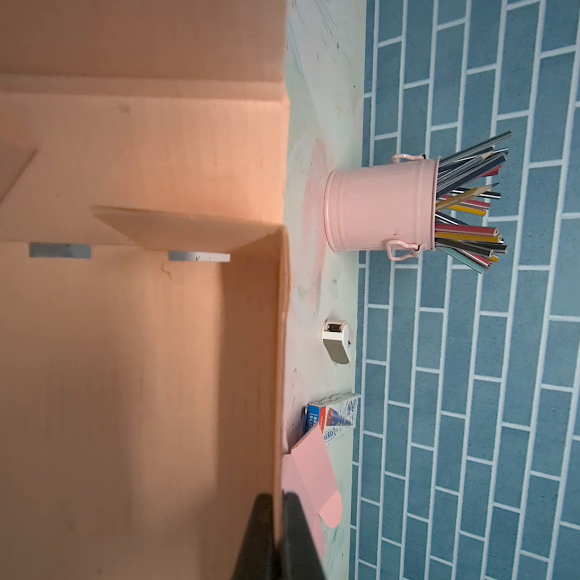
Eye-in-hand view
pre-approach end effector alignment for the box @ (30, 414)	82 millimeters to the left, 6 millimeters up
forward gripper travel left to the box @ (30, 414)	30 millimeters
